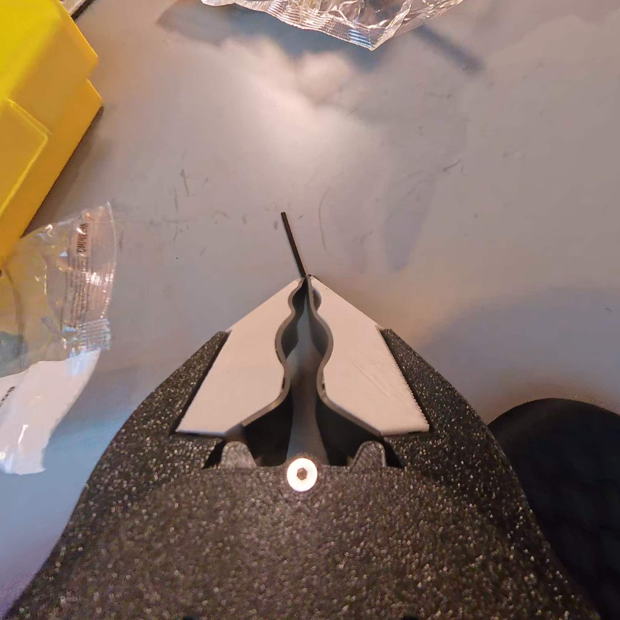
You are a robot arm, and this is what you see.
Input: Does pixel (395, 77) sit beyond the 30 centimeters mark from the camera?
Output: No
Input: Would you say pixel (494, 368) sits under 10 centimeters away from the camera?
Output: No
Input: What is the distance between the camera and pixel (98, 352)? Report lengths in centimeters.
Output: 15.3 centimeters or so.
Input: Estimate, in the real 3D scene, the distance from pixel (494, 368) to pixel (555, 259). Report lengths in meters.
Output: They're about 0.073 meters apart.
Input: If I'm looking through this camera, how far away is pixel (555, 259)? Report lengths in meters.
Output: Roughly 0.146 meters.
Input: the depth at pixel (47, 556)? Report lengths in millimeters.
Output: That's 134 millimeters.
